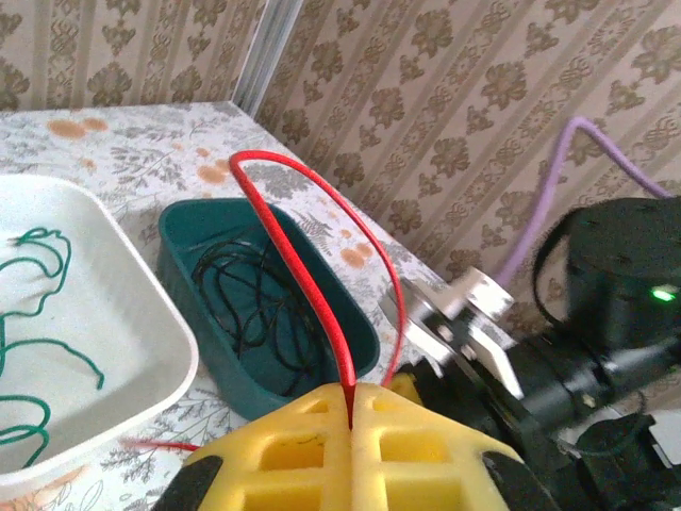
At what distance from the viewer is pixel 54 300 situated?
34.9 cm

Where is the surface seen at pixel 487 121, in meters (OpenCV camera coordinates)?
(0.227, -0.212, 0.651)

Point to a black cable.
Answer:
(250,298)

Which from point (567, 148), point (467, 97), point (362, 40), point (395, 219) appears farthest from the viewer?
point (395, 219)

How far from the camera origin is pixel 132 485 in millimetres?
288

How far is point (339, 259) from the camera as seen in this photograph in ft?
1.991

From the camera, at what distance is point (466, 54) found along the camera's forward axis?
633 mm

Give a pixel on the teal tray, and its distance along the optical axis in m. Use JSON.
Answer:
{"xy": [186, 229], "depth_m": 0.445}

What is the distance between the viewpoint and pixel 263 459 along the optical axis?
6.9 centimetres

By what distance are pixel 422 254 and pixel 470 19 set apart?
0.391 meters

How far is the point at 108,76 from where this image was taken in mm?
576

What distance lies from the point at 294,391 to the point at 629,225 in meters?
0.314

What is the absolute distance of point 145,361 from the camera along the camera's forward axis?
1.145 ft

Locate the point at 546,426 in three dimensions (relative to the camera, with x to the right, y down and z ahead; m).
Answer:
(0.113, 0.095, 0.230)

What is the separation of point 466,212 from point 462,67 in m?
0.232

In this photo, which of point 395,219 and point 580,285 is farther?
point 395,219

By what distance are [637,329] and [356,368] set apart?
0.836 ft

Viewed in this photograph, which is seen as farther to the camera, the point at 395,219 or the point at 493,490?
the point at 395,219

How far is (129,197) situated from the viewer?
19.05 inches
